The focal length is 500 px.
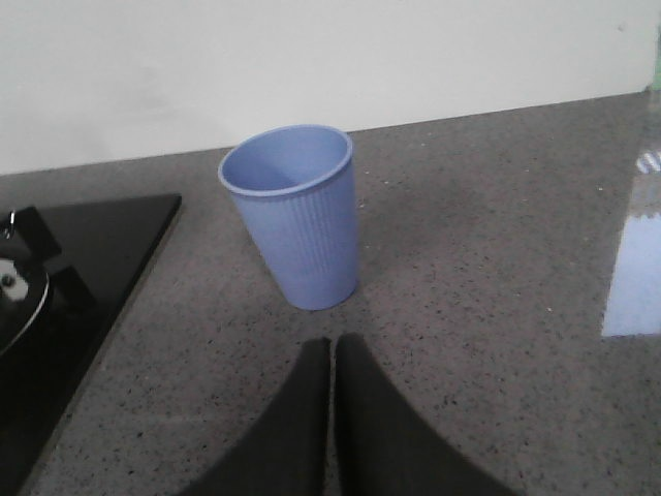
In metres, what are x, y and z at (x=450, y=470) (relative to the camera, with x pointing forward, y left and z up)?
(0.065, -0.015, -0.030)

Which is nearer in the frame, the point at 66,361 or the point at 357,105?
the point at 66,361

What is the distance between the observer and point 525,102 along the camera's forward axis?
53.5 cm

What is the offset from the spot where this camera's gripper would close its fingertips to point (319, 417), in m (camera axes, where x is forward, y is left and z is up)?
(-0.037, 0.003, 0.003)

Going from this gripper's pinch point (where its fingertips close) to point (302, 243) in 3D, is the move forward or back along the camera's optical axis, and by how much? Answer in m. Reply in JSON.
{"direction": "forward", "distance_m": 0.181}

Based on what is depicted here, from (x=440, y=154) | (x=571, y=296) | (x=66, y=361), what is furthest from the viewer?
(x=440, y=154)

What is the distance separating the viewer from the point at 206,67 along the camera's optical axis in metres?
0.531

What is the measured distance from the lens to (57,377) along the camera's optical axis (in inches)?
13.17

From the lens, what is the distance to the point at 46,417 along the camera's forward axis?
309mm

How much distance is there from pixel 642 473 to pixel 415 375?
0.380 ft

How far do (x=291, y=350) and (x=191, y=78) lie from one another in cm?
34.6

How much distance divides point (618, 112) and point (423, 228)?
24.3 centimetres

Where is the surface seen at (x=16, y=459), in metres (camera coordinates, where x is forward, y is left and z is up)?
(0.290, 0.181, -0.126)

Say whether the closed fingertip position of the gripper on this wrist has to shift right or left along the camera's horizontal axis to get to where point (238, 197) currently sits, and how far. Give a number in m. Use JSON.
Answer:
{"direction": "left", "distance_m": 0.055}

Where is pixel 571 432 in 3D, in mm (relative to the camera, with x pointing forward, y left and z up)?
(254, -118, -97)

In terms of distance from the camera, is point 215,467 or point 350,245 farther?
point 350,245

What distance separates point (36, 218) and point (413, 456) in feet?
1.398

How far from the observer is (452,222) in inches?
15.81

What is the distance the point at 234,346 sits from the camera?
0.336 m

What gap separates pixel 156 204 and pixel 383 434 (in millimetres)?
457

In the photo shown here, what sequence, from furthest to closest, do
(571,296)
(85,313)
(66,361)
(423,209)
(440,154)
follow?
(440,154) > (423,209) > (85,313) > (66,361) > (571,296)

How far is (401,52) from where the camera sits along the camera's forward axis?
0.509 metres

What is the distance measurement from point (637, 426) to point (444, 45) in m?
0.380

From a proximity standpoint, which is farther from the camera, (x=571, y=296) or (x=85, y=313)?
(x=85, y=313)

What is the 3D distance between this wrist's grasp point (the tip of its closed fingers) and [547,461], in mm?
180

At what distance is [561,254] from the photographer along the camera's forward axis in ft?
1.157

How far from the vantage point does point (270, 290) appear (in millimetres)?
373
